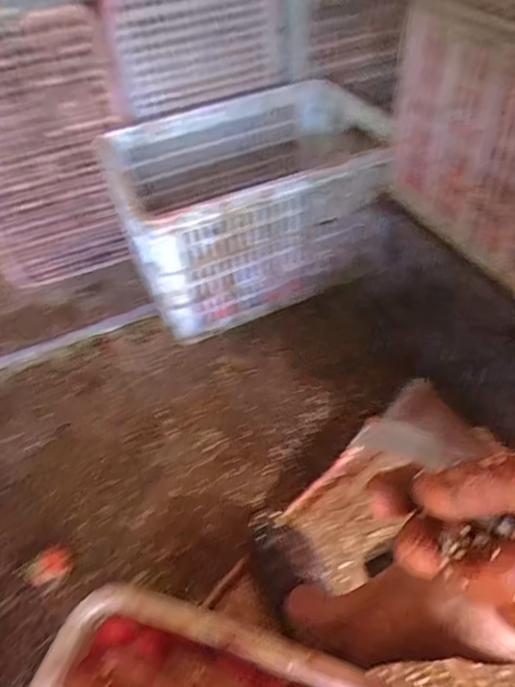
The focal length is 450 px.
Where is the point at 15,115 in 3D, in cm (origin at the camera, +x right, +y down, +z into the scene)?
(-41.4, -39.0, 77.9)

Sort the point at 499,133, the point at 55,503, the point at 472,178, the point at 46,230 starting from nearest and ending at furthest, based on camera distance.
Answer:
the point at 499,133, the point at 472,178, the point at 55,503, the point at 46,230

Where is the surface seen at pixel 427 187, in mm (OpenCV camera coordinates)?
(228, -210, 610)

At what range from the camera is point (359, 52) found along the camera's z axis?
0.687 m

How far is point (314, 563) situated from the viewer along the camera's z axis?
61.0 centimetres

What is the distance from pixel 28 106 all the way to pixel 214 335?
1.635 feet

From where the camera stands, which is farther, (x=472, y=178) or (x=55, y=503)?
(x=55, y=503)

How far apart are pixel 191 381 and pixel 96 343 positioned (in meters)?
0.217

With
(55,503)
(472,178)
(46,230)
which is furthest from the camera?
(46,230)

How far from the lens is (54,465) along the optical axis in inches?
29.72

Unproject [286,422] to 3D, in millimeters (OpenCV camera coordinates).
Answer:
(51, 137, 789)

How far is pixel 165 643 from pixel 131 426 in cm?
46.2

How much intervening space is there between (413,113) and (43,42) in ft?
1.858

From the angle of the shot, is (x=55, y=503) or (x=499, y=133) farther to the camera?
(x=55, y=503)

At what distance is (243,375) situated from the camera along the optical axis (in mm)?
838

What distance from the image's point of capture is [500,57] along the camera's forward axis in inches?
16.94

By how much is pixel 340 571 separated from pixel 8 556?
480 mm

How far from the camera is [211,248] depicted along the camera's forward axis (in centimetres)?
71.2

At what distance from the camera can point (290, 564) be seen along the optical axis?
60.2 cm

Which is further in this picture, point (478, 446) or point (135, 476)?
point (135, 476)

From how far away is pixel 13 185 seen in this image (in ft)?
2.793

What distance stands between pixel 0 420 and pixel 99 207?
0.434 meters

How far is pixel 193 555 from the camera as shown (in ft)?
2.121
